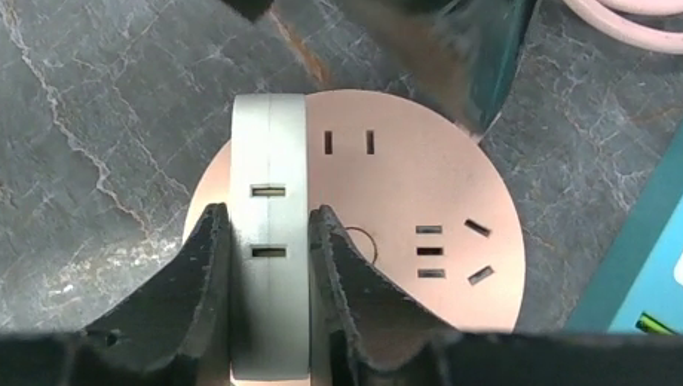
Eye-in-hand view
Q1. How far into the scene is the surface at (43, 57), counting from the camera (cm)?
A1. 22.6 centimeters

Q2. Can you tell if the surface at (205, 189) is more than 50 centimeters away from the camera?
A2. No

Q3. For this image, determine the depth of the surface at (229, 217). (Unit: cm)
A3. 13.3 centimeters

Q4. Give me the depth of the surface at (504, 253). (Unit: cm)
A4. 19.2 centimeters

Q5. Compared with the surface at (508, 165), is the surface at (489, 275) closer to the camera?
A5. Yes

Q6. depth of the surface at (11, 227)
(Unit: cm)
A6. 21.4 centimeters

